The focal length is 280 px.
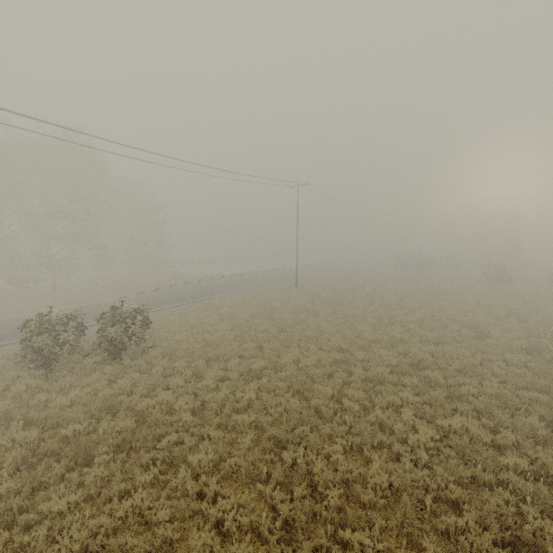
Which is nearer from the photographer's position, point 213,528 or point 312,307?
point 213,528

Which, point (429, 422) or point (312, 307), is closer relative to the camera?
point (429, 422)

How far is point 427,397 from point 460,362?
421 centimetres

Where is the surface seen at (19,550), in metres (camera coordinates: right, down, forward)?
(-4.83, 5.16, 5.20)

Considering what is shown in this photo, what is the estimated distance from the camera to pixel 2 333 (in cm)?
1716

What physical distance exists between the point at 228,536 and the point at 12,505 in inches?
190

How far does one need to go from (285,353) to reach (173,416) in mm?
5898

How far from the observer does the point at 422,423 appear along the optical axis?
26.9 feet

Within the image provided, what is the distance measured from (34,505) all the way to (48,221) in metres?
31.2

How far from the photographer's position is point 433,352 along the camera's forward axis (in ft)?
45.7

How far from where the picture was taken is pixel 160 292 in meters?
31.1

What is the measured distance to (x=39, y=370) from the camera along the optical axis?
12008 mm

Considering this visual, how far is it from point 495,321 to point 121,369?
74.1 ft

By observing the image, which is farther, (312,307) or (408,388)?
(312,307)

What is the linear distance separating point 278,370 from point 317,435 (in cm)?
460

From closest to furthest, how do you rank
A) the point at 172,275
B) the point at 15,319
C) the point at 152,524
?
the point at 152,524 → the point at 15,319 → the point at 172,275

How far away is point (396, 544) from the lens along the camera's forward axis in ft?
17.6

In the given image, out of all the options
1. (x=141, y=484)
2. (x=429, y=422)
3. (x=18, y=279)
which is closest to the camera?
(x=141, y=484)

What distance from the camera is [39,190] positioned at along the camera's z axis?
99.0 ft

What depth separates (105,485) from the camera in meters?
6.81

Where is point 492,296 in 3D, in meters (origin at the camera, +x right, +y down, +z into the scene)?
(20.44, 1.93, 26.22)
